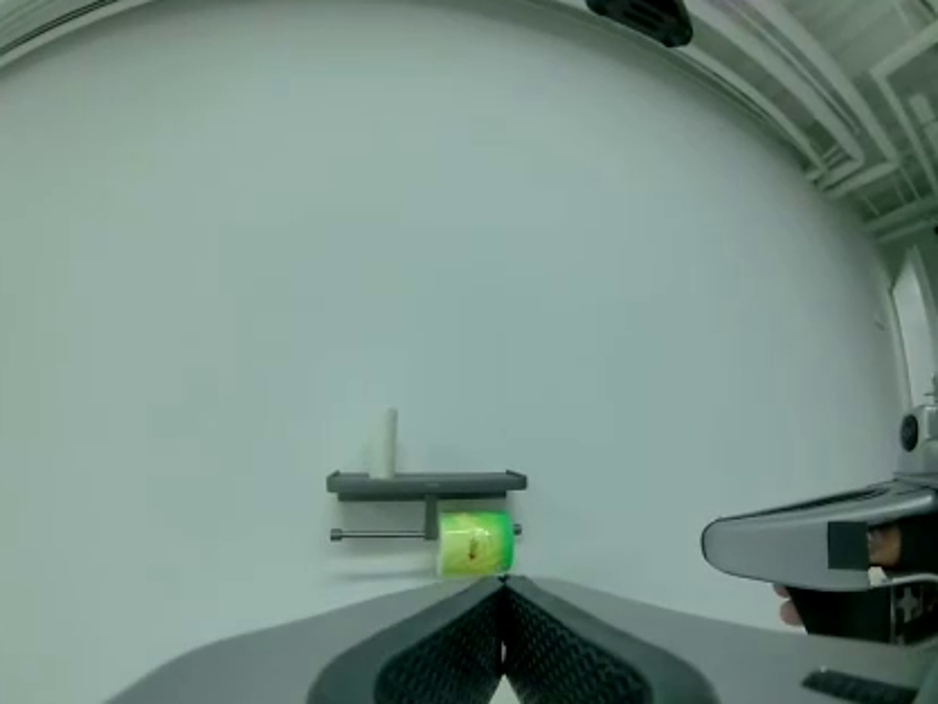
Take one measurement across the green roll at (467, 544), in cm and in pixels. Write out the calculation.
Real size: about 10.4 cm
Edges: (439, 544), (513, 544)
Apparent size = 513 - 439 = 74 px
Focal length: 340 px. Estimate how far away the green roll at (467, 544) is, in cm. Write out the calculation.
Depth = focal length * real size / apparent size = 340 * 10.4 / 74 = 47.8 cm
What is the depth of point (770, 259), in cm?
100.8
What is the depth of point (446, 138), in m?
0.640
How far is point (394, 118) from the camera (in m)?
0.608
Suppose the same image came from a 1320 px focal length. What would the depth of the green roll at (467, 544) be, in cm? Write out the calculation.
Depth = focal length * real size / apparent size = 1320 * 10.4 / 74 = 185.5 cm
